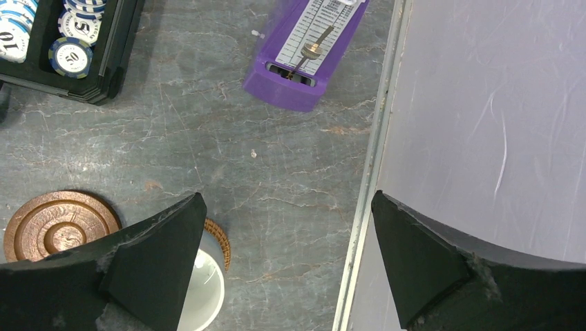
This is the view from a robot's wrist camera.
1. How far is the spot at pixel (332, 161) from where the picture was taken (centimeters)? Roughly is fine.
39 cm
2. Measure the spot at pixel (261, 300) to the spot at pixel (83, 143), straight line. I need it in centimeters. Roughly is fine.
28 cm
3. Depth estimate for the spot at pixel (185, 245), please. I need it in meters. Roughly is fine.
0.12 m
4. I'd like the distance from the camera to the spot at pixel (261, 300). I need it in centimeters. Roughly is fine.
38 cm
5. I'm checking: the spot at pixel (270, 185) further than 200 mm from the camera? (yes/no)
Yes
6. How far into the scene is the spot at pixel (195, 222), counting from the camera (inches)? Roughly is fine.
5 in
